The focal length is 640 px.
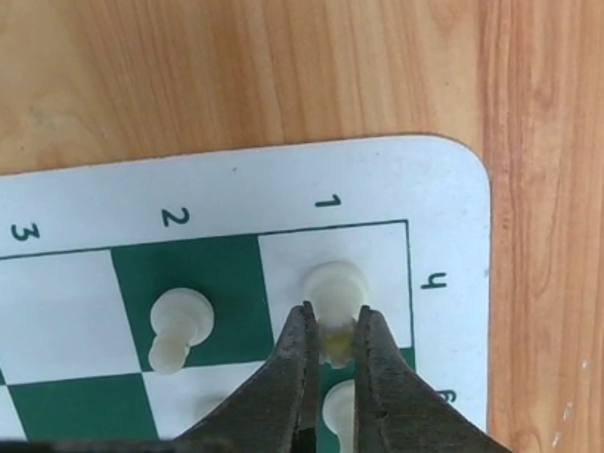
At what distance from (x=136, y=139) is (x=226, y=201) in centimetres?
2.5

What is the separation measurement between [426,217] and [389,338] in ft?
0.153

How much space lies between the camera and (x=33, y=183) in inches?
6.15

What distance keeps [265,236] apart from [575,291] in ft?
0.276

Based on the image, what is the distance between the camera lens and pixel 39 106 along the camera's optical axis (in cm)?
15.0

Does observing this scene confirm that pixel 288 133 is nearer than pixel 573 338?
Yes

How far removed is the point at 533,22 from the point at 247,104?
0.068 metres

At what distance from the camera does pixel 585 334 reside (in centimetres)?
17.1

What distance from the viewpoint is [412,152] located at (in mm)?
152

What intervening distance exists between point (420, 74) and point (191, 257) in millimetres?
71

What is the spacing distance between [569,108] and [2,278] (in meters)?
0.146

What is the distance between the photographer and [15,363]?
17.5 centimetres

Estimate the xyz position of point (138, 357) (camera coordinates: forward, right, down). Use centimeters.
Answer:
(17.4, -4.4, 3.5)

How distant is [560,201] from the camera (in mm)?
157

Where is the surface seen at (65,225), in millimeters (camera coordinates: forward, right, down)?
(160, -57, 0)

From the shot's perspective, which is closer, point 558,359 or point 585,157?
point 585,157

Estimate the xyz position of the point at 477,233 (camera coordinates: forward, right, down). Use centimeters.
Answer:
(15.9, 4.5, 0.2)

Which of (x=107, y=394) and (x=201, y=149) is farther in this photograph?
(x=107, y=394)

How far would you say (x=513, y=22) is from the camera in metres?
0.142

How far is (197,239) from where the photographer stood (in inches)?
6.34

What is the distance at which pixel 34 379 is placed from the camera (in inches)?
6.97
